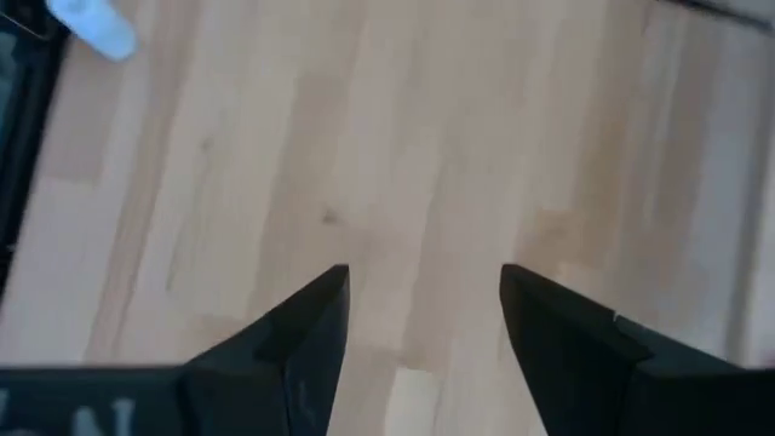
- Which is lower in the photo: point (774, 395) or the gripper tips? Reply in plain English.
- In the photo, point (774, 395) appears lower than the gripper tips.
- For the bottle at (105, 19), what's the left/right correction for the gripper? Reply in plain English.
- 22.0 centimetres to the left.
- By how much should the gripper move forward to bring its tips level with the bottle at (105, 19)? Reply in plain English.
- About 22.4 centimetres, forward only.
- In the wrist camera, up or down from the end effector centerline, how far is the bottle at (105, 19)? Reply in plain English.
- You need 8.9 centimetres up.
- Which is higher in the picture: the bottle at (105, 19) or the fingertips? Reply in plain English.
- The bottle at (105, 19) is higher in the picture.
